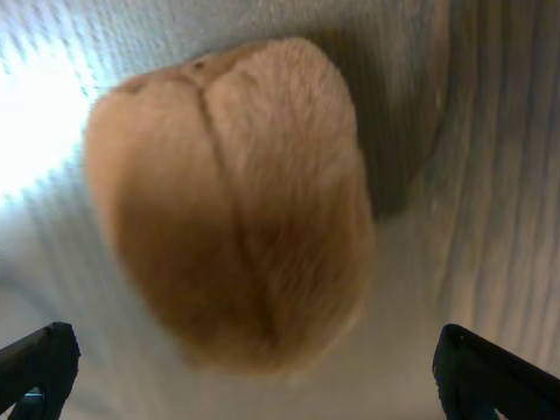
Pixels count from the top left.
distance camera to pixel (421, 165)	0.173 m
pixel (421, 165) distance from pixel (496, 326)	0.110 m
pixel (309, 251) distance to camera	0.087 m
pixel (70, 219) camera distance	0.163 m
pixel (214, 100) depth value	0.082 m
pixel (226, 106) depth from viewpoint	0.080 m
